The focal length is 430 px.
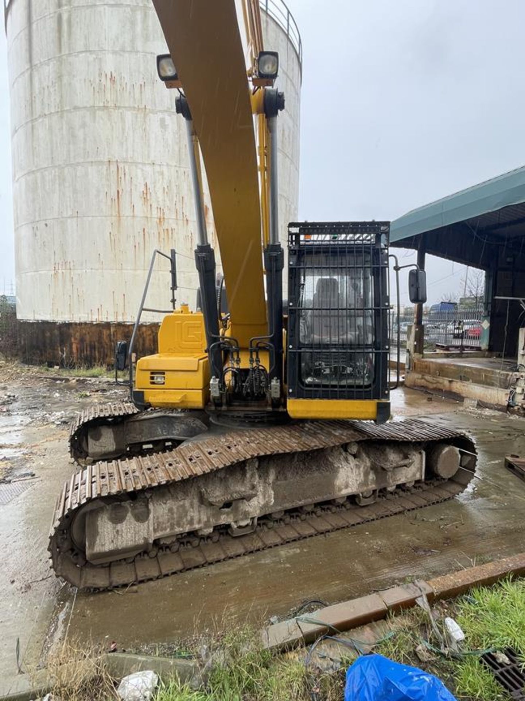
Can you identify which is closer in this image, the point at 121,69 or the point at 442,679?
the point at 442,679

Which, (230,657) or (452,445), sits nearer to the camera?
(230,657)

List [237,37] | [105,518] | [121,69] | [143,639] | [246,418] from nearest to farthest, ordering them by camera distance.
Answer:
[237,37] < [143,639] < [105,518] < [246,418] < [121,69]

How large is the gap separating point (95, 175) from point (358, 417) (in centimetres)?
1143

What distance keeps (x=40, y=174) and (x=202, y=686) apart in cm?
1411

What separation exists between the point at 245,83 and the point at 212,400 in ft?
8.97

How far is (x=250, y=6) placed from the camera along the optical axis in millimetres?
3434

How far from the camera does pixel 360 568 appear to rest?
3232 mm

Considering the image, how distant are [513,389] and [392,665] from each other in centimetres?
756

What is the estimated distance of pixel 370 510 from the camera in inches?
161

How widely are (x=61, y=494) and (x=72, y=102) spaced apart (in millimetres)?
12568

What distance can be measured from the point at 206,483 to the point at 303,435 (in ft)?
3.30

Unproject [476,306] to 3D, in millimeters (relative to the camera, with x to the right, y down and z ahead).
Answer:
(11797, -2444, 23500)

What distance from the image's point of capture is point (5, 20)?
13.9m

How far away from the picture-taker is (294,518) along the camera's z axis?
3844 millimetres

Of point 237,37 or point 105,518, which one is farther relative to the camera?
point 105,518

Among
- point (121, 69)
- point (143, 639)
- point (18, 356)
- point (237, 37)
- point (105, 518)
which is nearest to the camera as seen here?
point (237, 37)

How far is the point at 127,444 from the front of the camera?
4.93 meters

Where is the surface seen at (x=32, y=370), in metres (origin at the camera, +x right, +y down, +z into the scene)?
(-6.92, 0.61, 12.82)

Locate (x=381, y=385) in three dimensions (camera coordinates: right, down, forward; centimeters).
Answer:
(105, 31, 378)

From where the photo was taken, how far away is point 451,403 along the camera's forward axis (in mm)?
9523

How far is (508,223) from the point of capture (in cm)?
1228

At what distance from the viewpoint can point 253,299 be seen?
3.77 m
